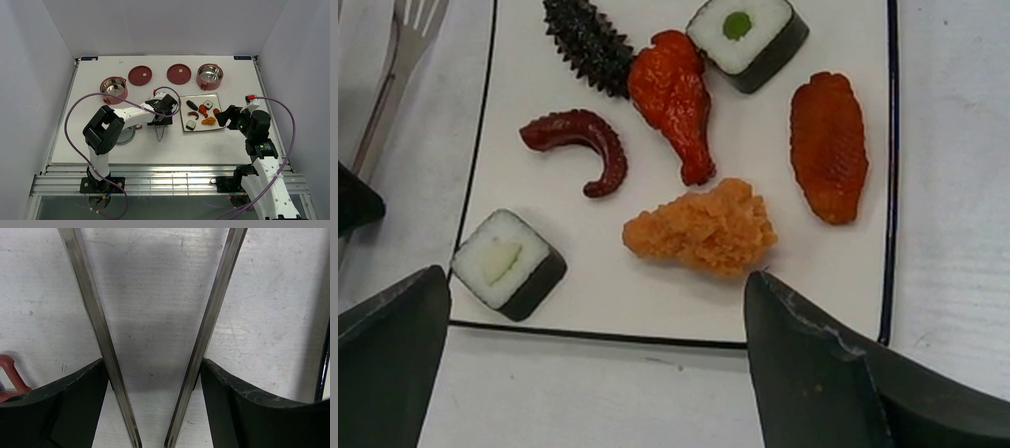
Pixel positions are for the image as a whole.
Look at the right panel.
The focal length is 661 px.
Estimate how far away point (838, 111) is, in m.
0.272
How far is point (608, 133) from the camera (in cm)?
32.8
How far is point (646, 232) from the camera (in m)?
0.292
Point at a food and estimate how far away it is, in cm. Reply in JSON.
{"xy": [701, 228], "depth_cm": 26.3}
